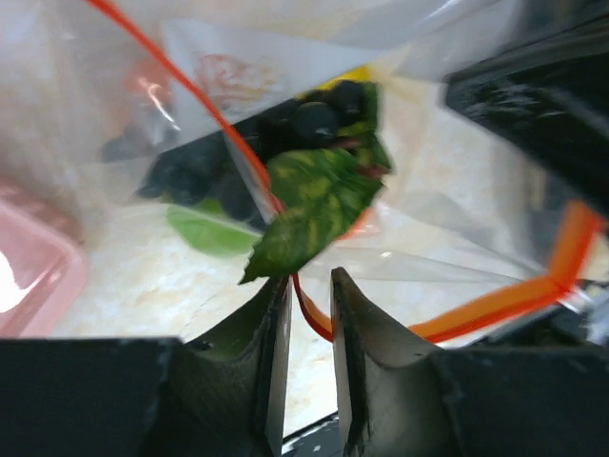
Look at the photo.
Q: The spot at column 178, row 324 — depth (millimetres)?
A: 291 millimetres
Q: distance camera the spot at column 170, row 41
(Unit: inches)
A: 9.9 inches
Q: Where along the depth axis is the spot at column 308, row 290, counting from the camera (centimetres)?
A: 33.3 centimetres
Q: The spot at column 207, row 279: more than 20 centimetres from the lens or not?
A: Yes
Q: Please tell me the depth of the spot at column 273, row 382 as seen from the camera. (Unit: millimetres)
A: 69 millimetres
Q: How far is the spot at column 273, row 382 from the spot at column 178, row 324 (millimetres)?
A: 246 millimetres
